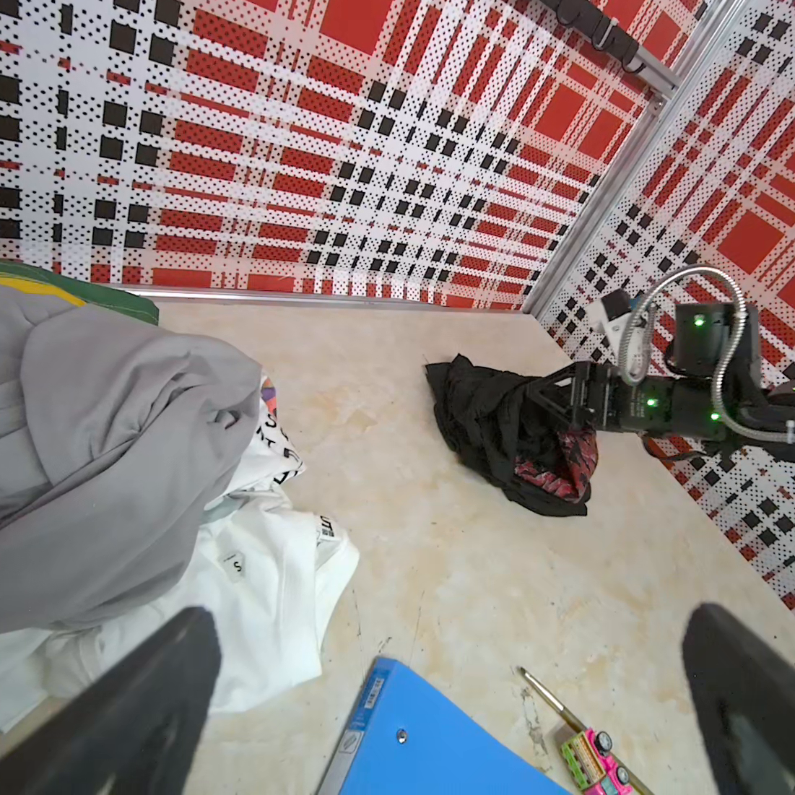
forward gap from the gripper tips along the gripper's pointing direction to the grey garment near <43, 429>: 16.8 centimetres
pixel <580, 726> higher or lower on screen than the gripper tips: lower
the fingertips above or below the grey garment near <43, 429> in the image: below
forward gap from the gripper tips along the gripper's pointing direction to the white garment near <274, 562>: 19.4 centimetres
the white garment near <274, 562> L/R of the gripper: left
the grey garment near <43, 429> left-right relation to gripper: left
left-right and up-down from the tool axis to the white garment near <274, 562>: 12.4 centimetres left / 19.5 centimetres down
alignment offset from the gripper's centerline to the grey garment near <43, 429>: 22.5 centimetres left / 6.8 centimetres down
